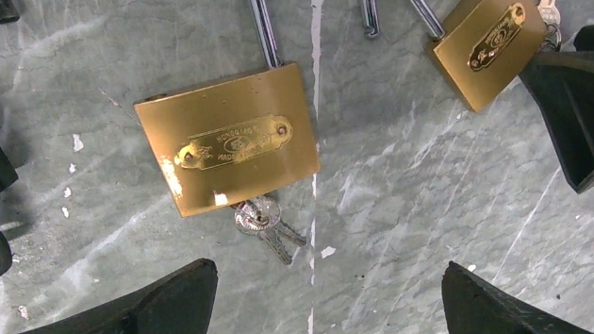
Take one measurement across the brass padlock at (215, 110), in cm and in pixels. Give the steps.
Real span ≈ 6.6 cm
Edges: (149, 140), (300, 74)
Span in the image = √((300 − 149)² + (140 − 74)²) = 165 px
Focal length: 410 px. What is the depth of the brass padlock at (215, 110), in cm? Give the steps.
Distance = focal length × real span ÷ span in the image = 410 × 6.6 ÷ 165 = 16.4 cm
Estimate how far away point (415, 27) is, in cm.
19.6
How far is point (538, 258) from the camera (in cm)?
30.9
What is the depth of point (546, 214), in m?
0.291
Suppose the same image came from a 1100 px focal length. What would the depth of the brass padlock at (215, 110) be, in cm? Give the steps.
Distance = focal length × real span ÷ span in the image = 1100 × 6.6 ÷ 165 = 44.0 cm
